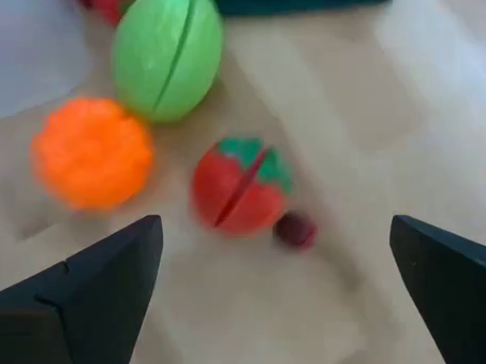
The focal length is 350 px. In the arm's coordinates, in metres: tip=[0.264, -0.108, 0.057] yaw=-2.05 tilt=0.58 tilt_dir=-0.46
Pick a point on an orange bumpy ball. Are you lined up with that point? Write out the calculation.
Orange bumpy ball: at (94, 143)
Spot straight below the gripper: (279, 236)
Offset right in the image ≈ -0.079 m
Offset up in the image ≈ 0.038 m
Image right, in the arm's axes = (cos(yaw), sin(yaw)) = (cos(-2.05), sin(-2.05)) = (-0.461, -0.887)
Image up, in the arm's axes = (-sin(yaw), cos(yaw)) = (0.887, -0.461)
Move = offset right × image right + offset up × image up = -0.079 × (-0.461, -0.887) + 0.038 × (0.887, -0.461) = (0.070, 0.053) m
New position = tip + move = (0.264, -0.108) + (0.070, 0.053) = (0.334, -0.055) m
Length of the move = √(0.070² + 0.053²) = 0.088 m
Lined up (within 0.02 m)? 0.088 ≥ 0.02, so no
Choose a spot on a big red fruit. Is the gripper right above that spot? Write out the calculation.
Big red fruit: at (241, 180)
Spot straight below the gripper: (279, 236)
Offset right in the image ≈ -0.016 m
Offset up in the image ≈ 0.021 m
Image right, in the arm's axes = (cos(yaw), sin(yaw)) = (cos(-2.05), sin(-2.05)) = (-0.461, -0.887)
Image up, in the arm's axes = (-sin(yaw), cos(yaw)) = (0.887, -0.461)
Move = offset right × image right + offset up × image up = -0.016 × (-0.461, -0.887) + 0.021 × (0.887, -0.461) = (0.026, 0.005) m
New position = tip + move = (0.264, -0.108) + (0.026, 0.005) = (0.290, -0.103) m
Length of the move = √(0.026² + 0.005²) = 0.026 m
Lined up (within 0.02 m)? 0.026 ≥ 0.02, so no
